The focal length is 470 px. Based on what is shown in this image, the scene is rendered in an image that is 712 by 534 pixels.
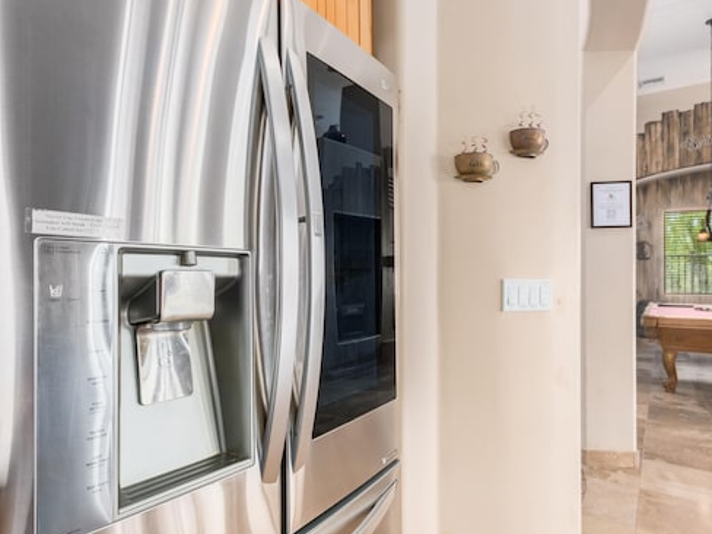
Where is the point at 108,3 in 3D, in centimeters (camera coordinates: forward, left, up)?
(72, 35, 38)

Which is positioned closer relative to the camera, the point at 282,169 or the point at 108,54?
the point at 108,54

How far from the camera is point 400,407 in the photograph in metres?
1.50

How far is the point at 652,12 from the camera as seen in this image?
518cm

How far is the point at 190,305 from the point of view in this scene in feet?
2.63

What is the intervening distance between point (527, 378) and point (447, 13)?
4.56 feet

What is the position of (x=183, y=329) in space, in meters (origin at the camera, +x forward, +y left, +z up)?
(0.84, 0.30, -0.11)

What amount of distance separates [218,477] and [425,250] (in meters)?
1.07

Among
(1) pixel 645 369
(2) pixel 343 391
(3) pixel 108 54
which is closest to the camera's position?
(3) pixel 108 54

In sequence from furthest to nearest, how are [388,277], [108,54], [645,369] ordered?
[645,369] > [388,277] > [108,54]

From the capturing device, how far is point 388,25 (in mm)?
1580

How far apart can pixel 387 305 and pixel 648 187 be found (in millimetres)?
9140

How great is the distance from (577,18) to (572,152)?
0.50 m

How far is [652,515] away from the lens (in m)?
2.37

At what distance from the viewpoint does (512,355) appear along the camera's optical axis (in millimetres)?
1696

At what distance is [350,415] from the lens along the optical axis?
1.19 m

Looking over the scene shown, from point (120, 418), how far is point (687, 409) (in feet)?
16.7

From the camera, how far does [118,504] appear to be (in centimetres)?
72

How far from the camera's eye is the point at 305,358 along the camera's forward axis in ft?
3.13

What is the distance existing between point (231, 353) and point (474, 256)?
3.53ft

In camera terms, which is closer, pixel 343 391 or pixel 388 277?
pixel 343 391

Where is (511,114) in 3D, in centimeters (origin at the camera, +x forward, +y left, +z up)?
(173, -58, 57)

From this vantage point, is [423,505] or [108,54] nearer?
[108,54]
